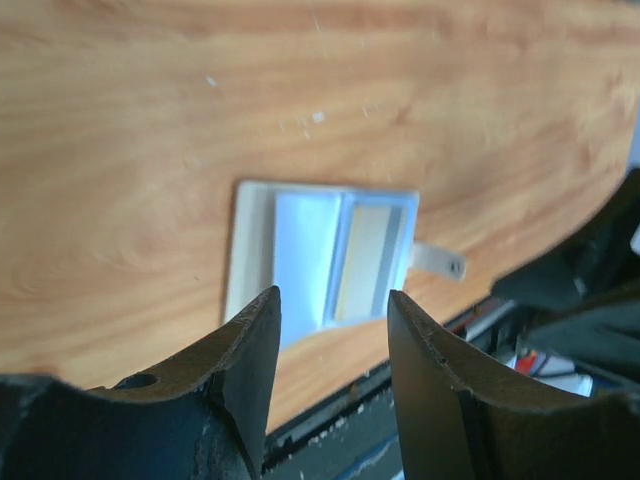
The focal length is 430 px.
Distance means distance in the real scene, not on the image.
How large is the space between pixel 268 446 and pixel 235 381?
0.886 ft

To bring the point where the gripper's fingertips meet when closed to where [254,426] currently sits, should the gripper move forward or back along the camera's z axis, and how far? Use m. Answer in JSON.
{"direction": "back", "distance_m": 0.051}

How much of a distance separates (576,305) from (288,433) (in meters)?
0.221

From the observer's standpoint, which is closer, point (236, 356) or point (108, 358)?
point (236, 356)

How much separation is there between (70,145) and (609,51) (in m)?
0.570

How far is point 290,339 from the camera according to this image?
0.287m

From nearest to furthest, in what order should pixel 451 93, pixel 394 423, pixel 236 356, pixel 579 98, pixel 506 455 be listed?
1. pixel 506 455
2. pixel 236 356
3. pixel 451 93
4. pixel 394 423
5. pixel 579 98

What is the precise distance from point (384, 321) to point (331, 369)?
0.061 metres

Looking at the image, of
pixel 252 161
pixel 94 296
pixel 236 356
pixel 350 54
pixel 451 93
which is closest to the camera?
pixel 236 356

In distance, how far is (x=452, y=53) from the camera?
0.320 metres

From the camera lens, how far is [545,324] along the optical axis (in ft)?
0.721

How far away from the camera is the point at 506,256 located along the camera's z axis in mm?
465

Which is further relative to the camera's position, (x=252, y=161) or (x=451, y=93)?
(x=451, y=93)

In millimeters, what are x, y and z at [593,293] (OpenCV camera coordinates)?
(177, 35, 270)

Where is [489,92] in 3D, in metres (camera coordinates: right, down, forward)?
(0.145, -0.126, 0.363)

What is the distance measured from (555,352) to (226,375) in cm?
20.7

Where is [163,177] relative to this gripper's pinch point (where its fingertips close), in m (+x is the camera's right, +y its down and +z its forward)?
(-0.081, -0.049, 0.065)

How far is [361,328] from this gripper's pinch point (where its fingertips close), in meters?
0.202

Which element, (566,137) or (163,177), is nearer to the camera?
(163,177)

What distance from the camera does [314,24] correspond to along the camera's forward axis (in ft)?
0.796

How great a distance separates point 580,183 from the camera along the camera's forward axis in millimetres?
539

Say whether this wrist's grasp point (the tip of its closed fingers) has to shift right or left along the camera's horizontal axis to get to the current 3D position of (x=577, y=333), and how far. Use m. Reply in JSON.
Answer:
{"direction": "right", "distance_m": 0.129}

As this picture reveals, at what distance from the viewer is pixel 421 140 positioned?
0.325 m

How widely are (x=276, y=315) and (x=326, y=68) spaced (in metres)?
0.179

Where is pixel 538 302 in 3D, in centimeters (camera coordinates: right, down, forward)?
(14.4, 4.1, 27.7)

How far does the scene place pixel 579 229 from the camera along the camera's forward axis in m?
0.266

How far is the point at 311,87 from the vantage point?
0.253 m
